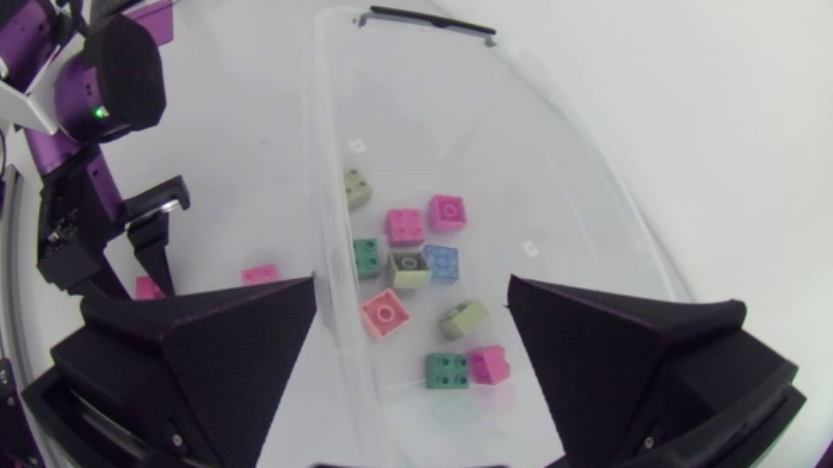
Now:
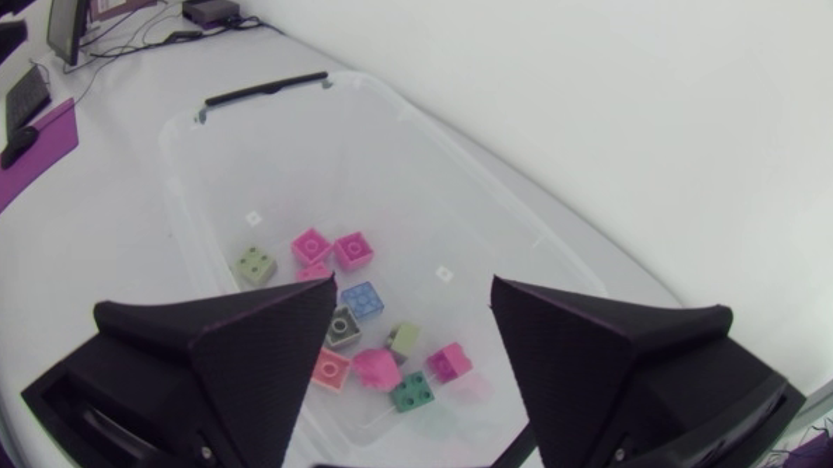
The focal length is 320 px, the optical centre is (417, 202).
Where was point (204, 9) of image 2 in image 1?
out of view
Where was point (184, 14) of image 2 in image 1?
out of view
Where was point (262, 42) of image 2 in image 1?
out of view
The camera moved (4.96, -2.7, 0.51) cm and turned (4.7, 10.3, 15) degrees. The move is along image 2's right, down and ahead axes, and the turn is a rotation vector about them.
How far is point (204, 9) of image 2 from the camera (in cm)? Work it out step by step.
Same point in image 1: out of view, so can't triangulate
Depth ≈ 61.9 cm
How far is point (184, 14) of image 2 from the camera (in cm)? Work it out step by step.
Same point in image 1: out of view, so can't triangulate
Depth ≈ 68.9 cm
